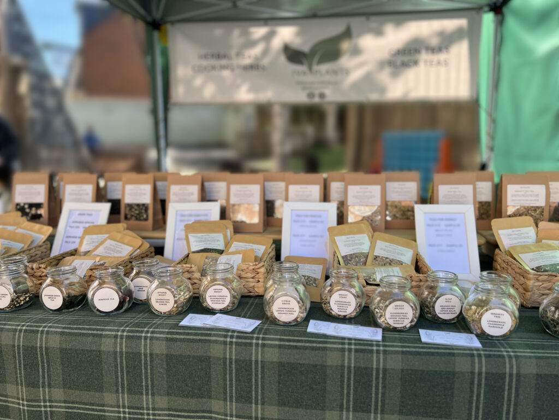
Give me the range from the camera to the wicker basket @ (x=90, y=274). In m, please. Reply in plain English.
The camera is 1.32 m from the wicker basket @ (x=90, y=274).

Estimate how far the spot at pixel (x=223, y=62) lies from the wicker basket @ (x=90, y=274) in the physical scene. In m, please. Reply in plain English.
Somewhere around 1.84 m.

The white framed sign @ (x=449, y=239): more than 1 m from the lens or not?
yep

